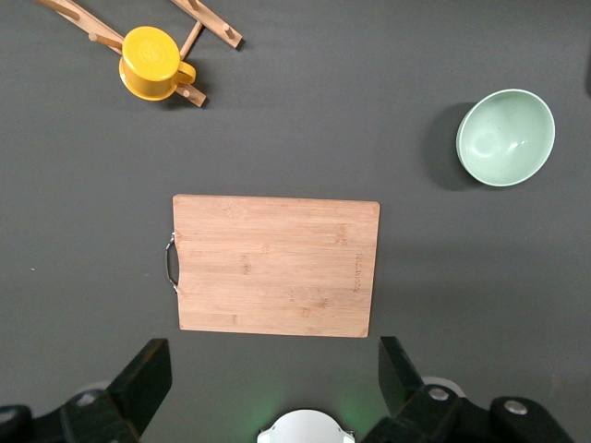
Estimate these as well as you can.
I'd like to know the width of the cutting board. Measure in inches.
13 inches
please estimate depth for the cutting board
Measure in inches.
That's 24 inches.
